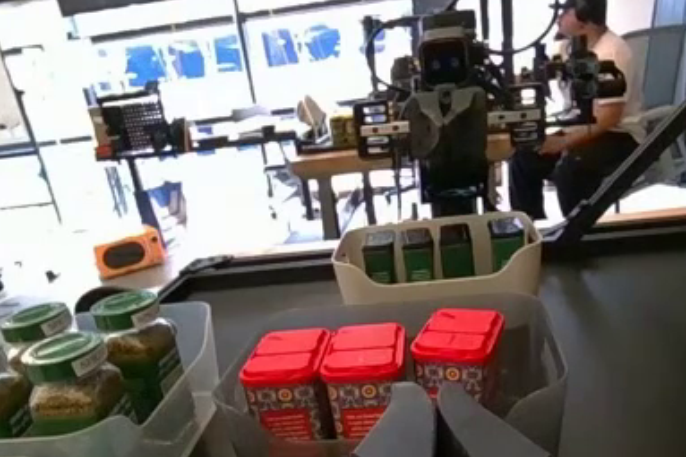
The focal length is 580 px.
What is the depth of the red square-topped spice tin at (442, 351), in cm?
33.2
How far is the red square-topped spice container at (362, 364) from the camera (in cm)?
34.0
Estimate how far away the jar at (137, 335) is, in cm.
42.8
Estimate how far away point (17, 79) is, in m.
3.66
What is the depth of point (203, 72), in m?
3.71
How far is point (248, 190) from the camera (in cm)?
366.3
